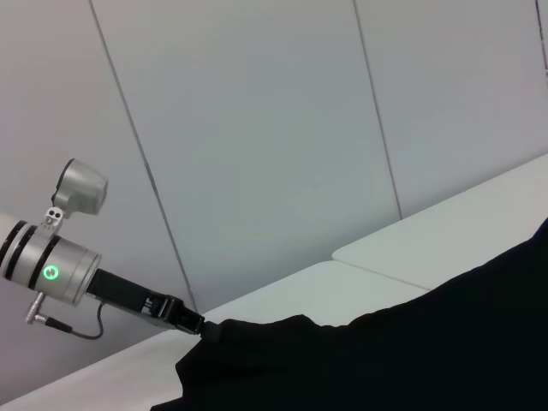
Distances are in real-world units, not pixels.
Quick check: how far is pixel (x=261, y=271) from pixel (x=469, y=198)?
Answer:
The distance from pixel (x=261, y=271) to pixel (x=469, y=198) is 38.8 cm.
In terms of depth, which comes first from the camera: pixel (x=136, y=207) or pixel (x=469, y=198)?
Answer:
Comparing how far pixel (x=136, y=207) and pixel (x=469, y=198) are from the camera, the nearer is pixel (x=136, y=207).
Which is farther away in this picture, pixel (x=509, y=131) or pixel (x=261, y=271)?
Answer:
Between pixel (x=509, y=131) and pixel (x=261, y=271), the one lying at greater depth is pixel (x=509, y=131).
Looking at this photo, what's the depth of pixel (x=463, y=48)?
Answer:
Pixel (x=463, y=48) lies at roughly 94.0 cm from the camera.
